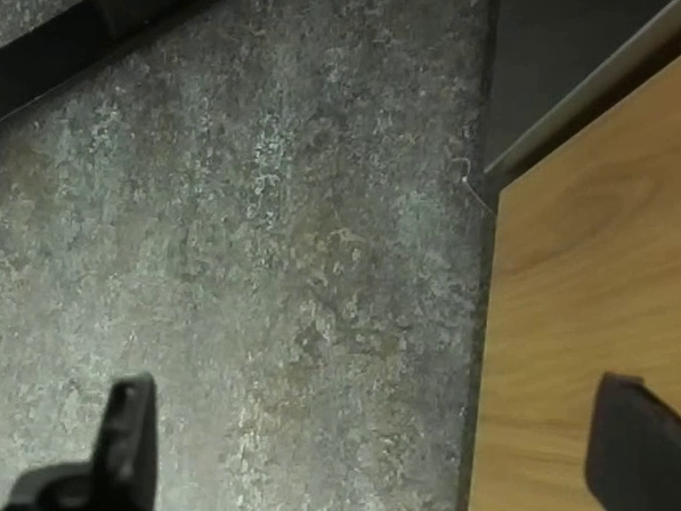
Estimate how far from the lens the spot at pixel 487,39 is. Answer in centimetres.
98.1 cm
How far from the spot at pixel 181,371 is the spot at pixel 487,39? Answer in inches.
19.6 in
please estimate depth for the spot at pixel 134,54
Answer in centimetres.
92.5 cm
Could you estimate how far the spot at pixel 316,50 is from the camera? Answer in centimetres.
95.3 cm
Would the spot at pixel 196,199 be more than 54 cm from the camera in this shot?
yes
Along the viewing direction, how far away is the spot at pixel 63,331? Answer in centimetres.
86.5 cm
